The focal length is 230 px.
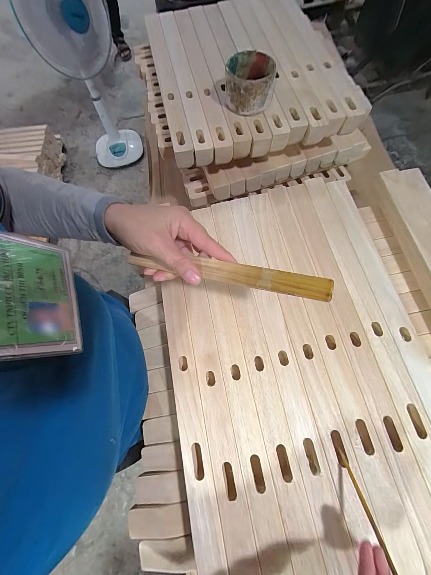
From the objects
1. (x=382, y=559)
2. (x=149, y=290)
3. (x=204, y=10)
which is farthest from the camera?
(x=204, y=10)

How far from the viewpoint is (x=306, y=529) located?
258mm

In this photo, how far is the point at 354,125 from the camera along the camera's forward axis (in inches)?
16.25

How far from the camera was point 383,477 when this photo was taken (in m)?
0.271

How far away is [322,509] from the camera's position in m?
0.264

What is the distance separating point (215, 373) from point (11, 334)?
226 mm

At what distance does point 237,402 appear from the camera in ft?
0.992

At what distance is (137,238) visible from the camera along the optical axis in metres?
0.225

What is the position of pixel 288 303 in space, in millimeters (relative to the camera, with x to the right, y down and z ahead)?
(105, 22, 336)

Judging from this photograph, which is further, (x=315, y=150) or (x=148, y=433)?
(x=315, y=150)

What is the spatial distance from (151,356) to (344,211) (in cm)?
39.4

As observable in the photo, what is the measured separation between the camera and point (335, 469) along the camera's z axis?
0.275 m

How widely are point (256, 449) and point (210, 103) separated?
56.7cm

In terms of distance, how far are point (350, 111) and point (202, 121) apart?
25.7 centimetres

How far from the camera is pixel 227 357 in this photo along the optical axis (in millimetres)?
322

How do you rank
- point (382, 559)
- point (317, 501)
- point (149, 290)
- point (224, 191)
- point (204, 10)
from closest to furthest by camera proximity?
1. point (382, 559)
2. point (317, 501)
3. point (149, 290)
4. point (224, 191)
5. point (204, 10)

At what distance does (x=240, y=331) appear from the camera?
332 mm

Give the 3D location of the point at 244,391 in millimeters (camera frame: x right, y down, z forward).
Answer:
(38, 137, 307)

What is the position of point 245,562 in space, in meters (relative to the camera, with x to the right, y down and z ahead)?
(0.032, 0.296, 0.251)

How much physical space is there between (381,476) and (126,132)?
2.414 m

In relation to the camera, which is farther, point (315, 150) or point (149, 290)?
point (315, 150)

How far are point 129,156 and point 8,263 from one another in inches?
80.81

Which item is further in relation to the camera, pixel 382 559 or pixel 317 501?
pixel 317 501
